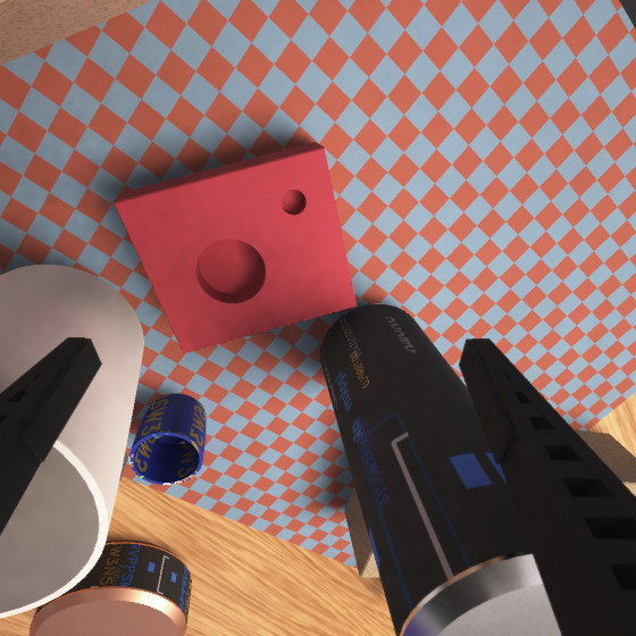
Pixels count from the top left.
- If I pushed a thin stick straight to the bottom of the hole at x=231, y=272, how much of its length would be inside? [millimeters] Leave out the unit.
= 10
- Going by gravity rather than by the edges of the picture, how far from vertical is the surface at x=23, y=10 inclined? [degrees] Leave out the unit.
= 0
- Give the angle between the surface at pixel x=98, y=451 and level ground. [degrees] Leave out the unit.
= 85
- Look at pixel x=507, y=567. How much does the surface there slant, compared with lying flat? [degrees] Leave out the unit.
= 45
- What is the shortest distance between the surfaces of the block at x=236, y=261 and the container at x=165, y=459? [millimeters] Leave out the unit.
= 38
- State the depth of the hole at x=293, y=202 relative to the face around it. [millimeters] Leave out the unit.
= 5
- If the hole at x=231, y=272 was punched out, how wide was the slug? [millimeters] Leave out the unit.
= 27
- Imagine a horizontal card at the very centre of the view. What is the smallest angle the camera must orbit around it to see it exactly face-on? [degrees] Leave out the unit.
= 28
